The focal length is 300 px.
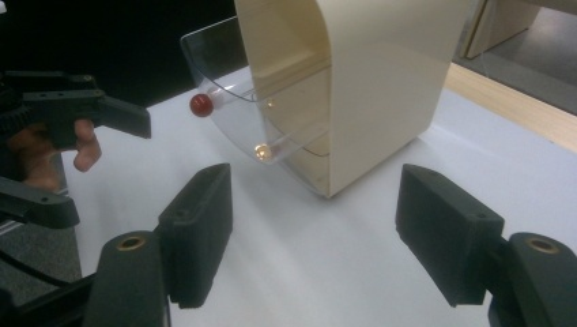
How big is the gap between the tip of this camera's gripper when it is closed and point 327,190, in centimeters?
18.2

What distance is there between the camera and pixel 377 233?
28.5 centimetres

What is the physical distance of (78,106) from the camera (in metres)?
0.220

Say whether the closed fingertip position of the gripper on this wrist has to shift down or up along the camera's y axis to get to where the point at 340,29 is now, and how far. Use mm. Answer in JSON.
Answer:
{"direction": "up", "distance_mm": 90}

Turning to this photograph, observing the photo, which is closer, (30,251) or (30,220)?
(30,220)

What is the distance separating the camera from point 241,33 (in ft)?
0.886

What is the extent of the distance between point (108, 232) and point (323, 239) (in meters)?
0.231

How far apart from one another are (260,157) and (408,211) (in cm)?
13.5

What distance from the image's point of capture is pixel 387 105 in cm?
25.9

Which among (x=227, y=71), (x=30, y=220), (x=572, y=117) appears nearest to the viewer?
(x=30, y=220)

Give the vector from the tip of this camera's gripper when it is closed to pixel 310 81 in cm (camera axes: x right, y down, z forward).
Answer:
(0.6, -6.0, 7.2)

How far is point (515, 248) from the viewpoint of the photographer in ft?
0.204

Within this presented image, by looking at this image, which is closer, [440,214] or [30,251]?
[440,214]

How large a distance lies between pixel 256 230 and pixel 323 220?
69mm

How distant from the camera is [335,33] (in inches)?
6.92

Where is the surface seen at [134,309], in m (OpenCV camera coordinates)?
(-0.025, 0.024, 0.048)

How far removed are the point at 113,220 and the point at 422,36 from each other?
35.5 cm

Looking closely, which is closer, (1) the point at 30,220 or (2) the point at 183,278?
(2) the point at 183,278

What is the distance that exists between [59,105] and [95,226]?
165 mm

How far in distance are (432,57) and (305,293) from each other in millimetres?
232

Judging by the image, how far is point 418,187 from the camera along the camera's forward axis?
0.086 metres

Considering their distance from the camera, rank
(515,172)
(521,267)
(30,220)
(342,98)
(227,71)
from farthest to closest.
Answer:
1. (515,172)
2. (227,71)
3. (342,98)
4. (30,220)
5. (521,267)

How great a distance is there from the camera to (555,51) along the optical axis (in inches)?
59.43

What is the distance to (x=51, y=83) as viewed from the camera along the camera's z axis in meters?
0.222

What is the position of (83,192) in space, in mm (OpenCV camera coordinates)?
(-249, 35, 359)

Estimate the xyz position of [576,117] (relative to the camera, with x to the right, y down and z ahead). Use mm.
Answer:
(377, -61, 383)

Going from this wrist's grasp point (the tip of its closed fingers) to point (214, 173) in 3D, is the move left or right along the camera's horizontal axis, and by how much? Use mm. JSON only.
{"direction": "left", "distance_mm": 31}
